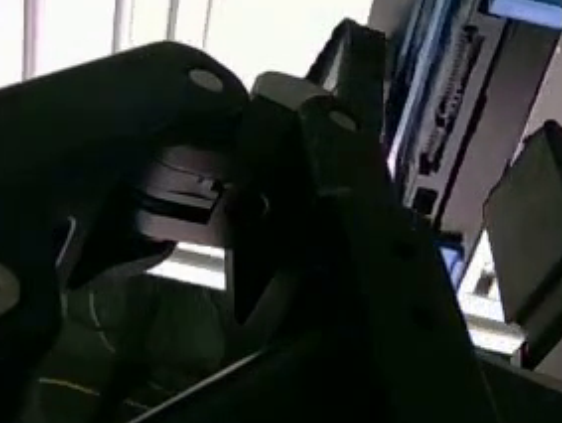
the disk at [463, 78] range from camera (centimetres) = 18.1
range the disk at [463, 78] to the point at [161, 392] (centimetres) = 157.2
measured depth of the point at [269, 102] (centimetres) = 11.5
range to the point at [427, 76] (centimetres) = 21.5
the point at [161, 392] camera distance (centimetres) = 167.6
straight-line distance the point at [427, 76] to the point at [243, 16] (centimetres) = 15.4
